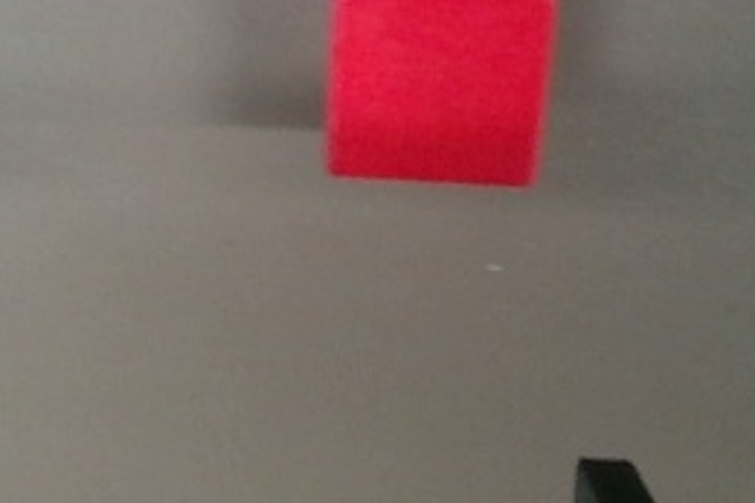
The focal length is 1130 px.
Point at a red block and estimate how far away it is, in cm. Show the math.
Pixel: (442, 21)
Endpoints: (333, 52), (550, 63)
Apparent size = √((550 - 333)² + (63 - 52)²) = 217 px
Actual size ≈ 5.0 cm
Distance = focal length · actual size / apparent size = 1130 · 5.0 / 217 = 26.0 cm
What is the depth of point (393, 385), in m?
0.347
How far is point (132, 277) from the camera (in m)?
0.337
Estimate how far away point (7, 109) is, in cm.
32.0
